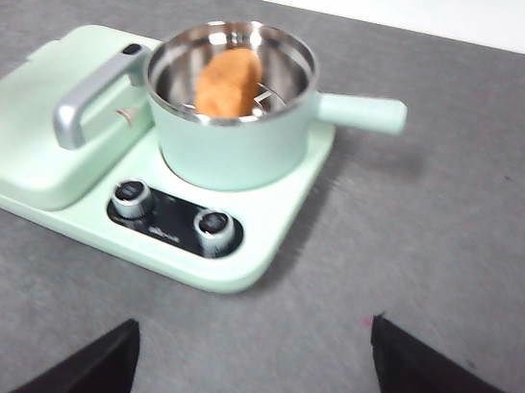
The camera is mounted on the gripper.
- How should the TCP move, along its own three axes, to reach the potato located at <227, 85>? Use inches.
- Move 0.9in to the left, 2.0in up and 11.9in forward.
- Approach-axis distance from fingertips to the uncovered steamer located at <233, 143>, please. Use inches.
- 10.3in from the fingertips.
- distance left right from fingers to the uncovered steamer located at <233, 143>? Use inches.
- About 0.7in to the left.
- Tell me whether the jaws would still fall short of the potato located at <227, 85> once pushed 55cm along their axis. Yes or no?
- No
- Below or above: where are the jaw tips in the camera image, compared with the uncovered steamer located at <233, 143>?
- In the camera image, the jaw tips are below the uncovered steamer located at <233, 143>.
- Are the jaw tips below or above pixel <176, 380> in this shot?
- In the shot, the jaw tips are above pixel <176, 380>.
